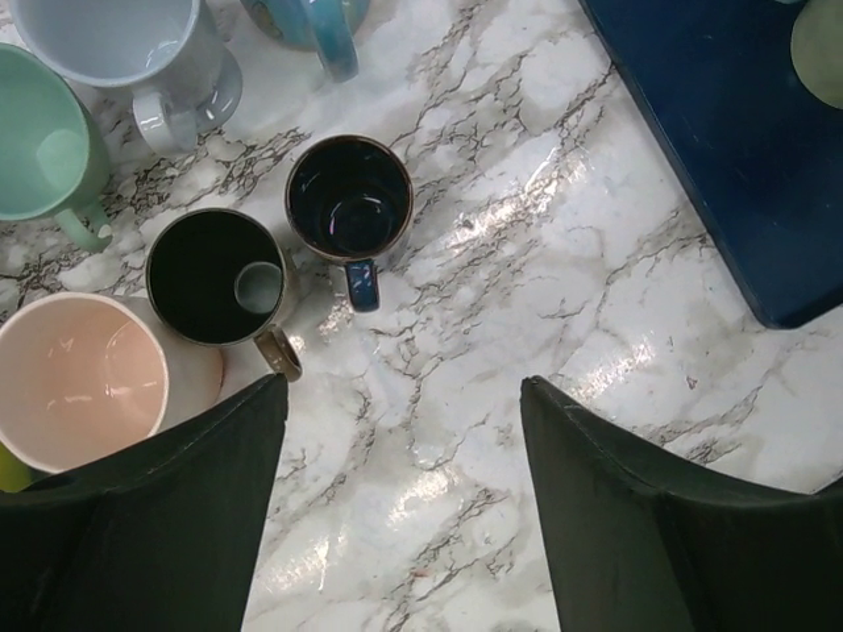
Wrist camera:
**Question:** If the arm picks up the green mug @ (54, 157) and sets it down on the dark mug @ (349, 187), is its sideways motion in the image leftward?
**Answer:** No

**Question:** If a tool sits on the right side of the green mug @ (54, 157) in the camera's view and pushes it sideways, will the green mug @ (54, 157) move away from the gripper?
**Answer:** Yes

